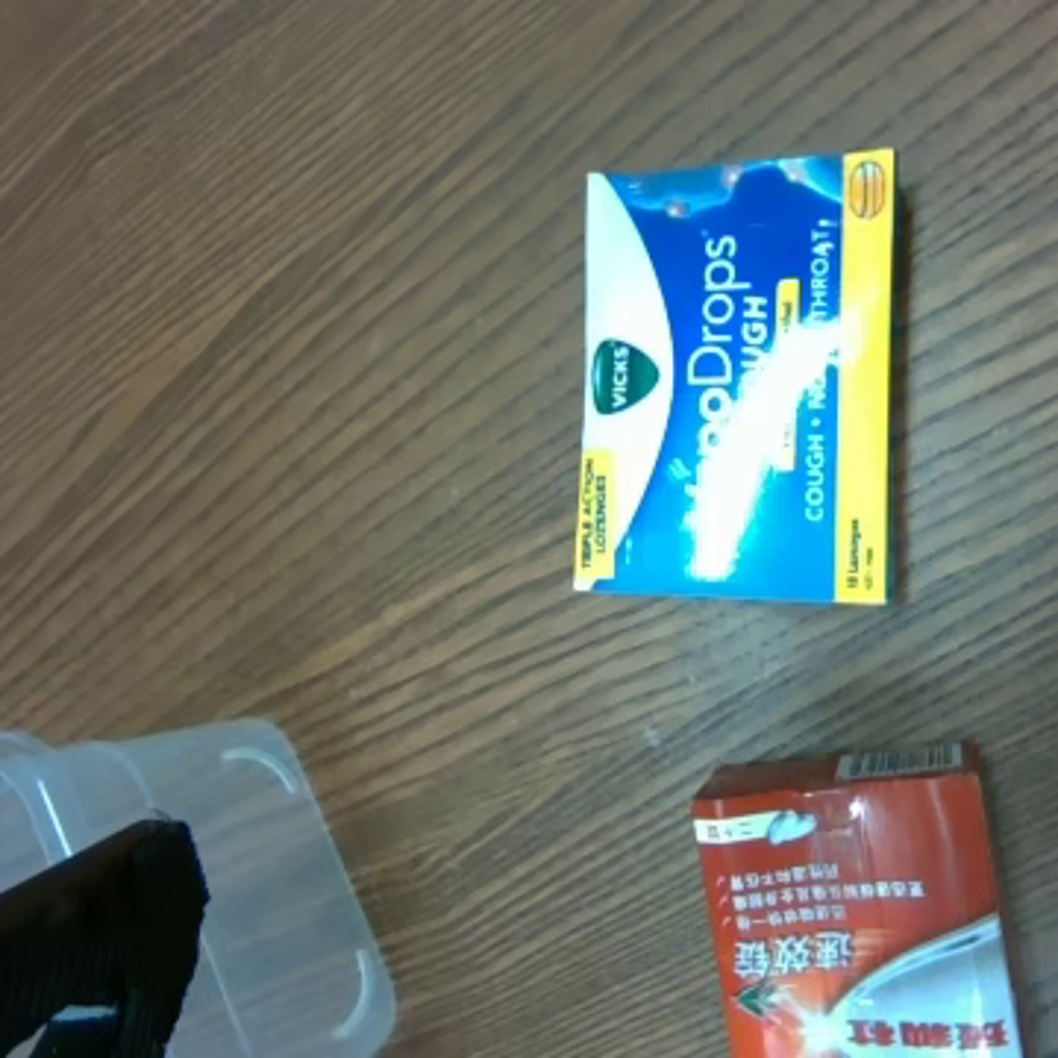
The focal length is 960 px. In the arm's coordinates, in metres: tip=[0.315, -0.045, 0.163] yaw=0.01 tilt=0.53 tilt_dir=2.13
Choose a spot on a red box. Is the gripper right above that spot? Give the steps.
Red box: at (847, 865)
Going straight down, the gripper lands at: (827, 662)
Gap right in the picture ≈ 0.009 m
Gap up in the picture ≈ -0.045 m
Picture right, in the arm's axes = (cos(yaw), sin(yaw)) = (cos(0.01), sin(0.01)) = (1.000, 0.010)
Picture up, in the arm's axes = (-sin(yaw), cos(yaw)) = (-0.010, 1.000)
Move = gap right × picture right + gap up × picture up = 0.009 × (1.000, 0.010) + (-0.045) × (-0.010, 1.000) = (0.009, -0.045) m
Target = tip + move = (0.315, -0.045) + (0.009, -0.045) = (0.324, -0.090) m
Distance to move = √(0.009² + (-0.045)²) = 0.046 m
Lined up (within 0.02 m)? 0.046 ≥ 0.02, so no
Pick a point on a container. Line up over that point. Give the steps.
Container: at (233, 783)
Going straight down, the gripper lands at: (827, 662)
Gap right in the picture ≈ -0.164 m
Gap up in the picture ≈ -0.038 m
Picture right, in the arm's axes = (cos(yaw), sin(yaw)) = (cos(0.01), sin(0.01)) = (1.000, 0.010)
Picture up, in the arm's axes = (-sin(yaw), cos(yaw)) = (-0.010, 1.000)
Move = gap right × picture right + gap up × picture up = -0.164 × (1.000, 0.010) + (-0.038) × (-0.010, 1.000) = (-0.164, -0.040) m
Target = tip + move = (0.315, -0.045) + (-0.164, -0.040) = (0.151, -0.085) m
Distance to move = √((-0.164)² + (-0.040)²) = 0.169 m
Lined up already (within 0.02 m)? 0.169 ≥ 0.02, so no
